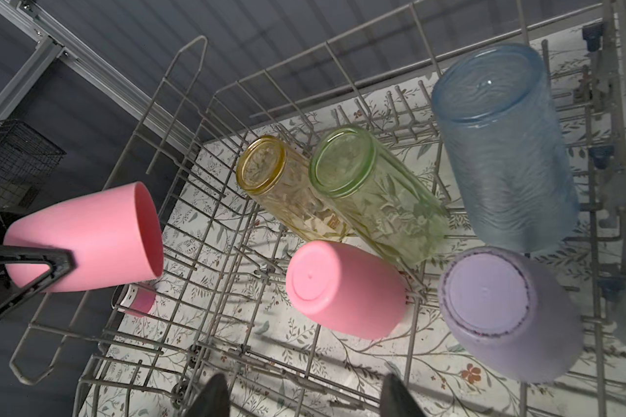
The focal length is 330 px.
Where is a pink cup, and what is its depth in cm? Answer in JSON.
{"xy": [94, 231], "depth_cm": 26.1}
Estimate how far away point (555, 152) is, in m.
0.219
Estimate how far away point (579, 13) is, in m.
0.414
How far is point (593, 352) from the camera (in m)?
0.257
